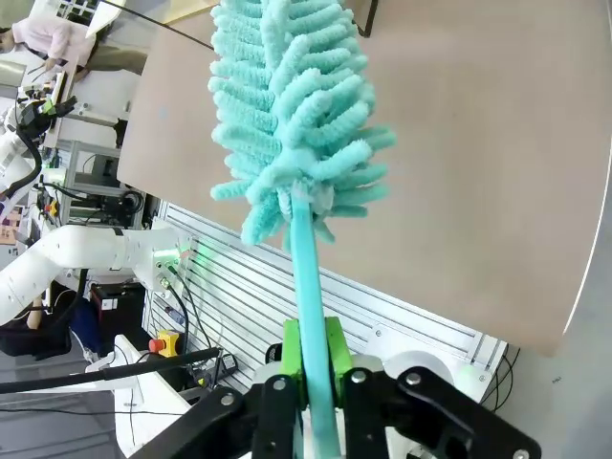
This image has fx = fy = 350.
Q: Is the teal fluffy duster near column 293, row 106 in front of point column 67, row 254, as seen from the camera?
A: Yes
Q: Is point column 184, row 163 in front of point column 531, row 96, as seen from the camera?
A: No
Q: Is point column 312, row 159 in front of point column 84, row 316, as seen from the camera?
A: Yes
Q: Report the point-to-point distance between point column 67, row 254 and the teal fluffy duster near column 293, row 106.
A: 77.6 cm
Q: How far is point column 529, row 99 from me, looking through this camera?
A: 34.5 cm
